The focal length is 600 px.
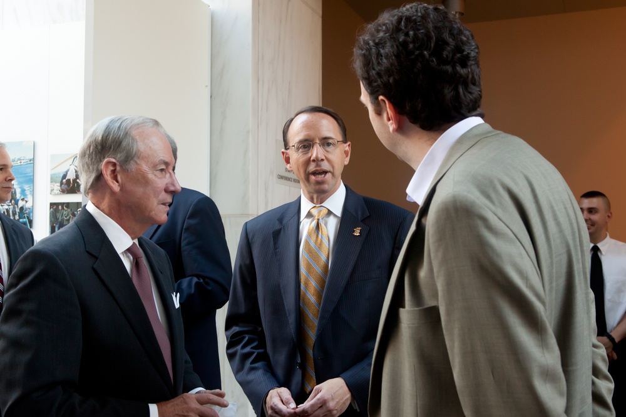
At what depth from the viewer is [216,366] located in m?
3.13

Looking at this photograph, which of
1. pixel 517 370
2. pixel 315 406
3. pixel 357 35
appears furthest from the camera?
pixel 315 406

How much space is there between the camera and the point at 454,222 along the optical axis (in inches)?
44.7

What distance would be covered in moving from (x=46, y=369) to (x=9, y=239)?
6.94 ft

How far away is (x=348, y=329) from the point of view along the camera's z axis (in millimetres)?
2352

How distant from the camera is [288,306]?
2.43 meters

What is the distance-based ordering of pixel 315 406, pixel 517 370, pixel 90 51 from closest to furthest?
pixel 517 370 < pixel 315 406 < pixel 90 51

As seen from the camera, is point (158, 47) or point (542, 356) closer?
point (542, 356)

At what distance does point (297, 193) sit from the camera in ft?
18.0

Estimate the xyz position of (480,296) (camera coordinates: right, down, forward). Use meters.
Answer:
(0.31, 0.16, 1.11)

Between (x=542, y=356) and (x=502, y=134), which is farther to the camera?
(x=502, y=134)

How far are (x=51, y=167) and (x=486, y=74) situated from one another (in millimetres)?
6855

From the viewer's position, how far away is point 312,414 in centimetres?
219

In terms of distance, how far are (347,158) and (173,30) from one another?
7.38 feet

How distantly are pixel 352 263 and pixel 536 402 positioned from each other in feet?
4.50

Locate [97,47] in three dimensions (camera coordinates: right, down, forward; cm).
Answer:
(-128, -95, 354)

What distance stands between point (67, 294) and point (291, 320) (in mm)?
957

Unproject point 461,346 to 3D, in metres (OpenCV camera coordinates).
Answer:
(0.28, 0.26, 1.13)

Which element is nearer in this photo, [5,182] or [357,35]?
[357,35]

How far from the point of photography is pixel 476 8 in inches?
356

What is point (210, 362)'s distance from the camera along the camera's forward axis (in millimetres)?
3082

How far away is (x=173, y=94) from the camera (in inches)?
175

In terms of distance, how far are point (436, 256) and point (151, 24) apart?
3525 millimetres
